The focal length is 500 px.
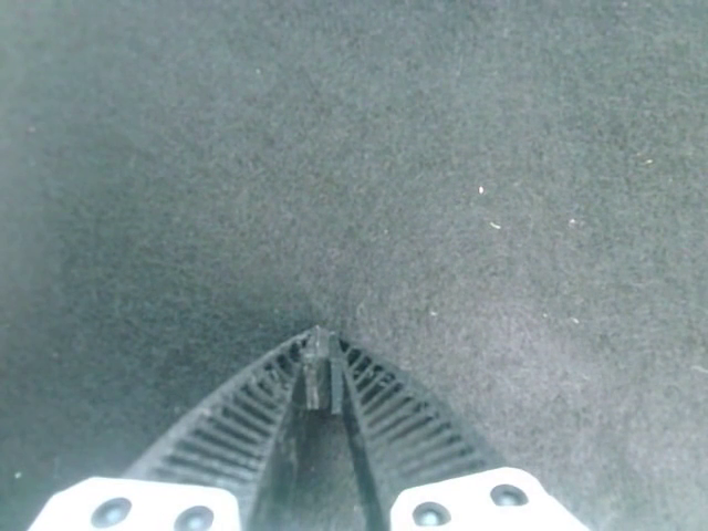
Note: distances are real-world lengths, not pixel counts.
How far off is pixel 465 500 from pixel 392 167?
3.68 inches

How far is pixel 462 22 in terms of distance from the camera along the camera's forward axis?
0.499 feet

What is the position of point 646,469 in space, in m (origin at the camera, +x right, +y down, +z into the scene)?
(0.080, 0.059, 0.145)

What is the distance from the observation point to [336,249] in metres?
0.143

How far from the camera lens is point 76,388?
0.436 feet

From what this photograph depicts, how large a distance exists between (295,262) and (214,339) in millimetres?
31

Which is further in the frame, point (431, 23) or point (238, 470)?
point (431, 23)

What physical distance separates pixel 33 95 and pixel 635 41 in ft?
0.575

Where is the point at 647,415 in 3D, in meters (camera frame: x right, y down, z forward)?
(0.081, 0.043, 0.145)

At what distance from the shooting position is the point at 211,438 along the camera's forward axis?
0.093 m

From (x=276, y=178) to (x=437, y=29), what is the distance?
0.220 feet

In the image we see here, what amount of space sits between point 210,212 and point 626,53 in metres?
0.134

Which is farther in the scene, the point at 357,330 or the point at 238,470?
the point at 357,330

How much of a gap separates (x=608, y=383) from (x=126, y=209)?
0.475 ft

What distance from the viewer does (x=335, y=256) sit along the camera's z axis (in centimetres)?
14.2

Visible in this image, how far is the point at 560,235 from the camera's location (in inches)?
5.80

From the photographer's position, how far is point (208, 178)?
13.9cm

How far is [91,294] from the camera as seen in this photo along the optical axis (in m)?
0.134

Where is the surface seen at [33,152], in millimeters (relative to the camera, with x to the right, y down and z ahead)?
(-91, -31, 135)

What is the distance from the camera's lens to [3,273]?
0.437 ft
